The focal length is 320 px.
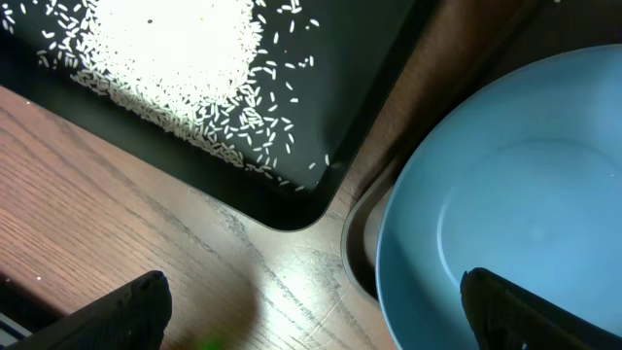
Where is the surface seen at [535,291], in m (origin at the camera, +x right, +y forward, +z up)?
(0.142, 0.199, -0.073)

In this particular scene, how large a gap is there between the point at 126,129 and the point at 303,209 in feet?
0.416

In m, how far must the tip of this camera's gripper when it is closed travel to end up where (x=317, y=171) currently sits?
0.114

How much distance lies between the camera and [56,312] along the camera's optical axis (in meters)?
0.255

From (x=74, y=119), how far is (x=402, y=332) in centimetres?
22.9

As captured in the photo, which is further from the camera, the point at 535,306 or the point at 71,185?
the point at 71,185

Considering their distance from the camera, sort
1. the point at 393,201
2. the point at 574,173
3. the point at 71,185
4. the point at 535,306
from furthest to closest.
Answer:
1. the point at 71,185
2. the point at 574,173
3. the point at 393,201
4. the point at 535,306

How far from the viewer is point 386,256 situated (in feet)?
0.552

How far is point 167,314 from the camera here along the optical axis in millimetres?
100

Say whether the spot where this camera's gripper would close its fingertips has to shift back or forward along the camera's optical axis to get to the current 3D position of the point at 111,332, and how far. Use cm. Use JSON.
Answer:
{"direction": "back", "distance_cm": 2.2}

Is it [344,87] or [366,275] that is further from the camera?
[366,275]

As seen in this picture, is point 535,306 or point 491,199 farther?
point 491,199

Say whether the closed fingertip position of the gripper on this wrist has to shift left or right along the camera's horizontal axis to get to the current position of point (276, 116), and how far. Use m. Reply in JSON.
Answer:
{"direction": "left", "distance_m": 0.022}

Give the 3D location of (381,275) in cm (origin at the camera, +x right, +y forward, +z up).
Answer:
(3.5, 16.2, -5.1)

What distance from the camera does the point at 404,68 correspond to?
0.185 m

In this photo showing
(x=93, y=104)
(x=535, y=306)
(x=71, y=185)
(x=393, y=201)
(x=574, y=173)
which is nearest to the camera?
(x=535, y=306)

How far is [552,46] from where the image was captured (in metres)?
0.173

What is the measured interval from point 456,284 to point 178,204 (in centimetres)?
19.6

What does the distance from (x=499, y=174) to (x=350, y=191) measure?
0.293ft

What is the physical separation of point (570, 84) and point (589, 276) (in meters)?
0.121

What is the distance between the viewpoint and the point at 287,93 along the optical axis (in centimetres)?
19.6

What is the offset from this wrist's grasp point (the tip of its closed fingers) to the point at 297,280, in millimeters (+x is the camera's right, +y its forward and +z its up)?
(-10, 127, -40)

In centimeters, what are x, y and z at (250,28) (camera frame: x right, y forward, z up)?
(-3.8, 19.0, 8.9)

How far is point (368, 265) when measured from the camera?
212mm

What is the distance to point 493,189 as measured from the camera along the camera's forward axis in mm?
189

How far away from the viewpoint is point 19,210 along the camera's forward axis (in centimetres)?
24.0

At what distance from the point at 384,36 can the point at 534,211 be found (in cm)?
13.8
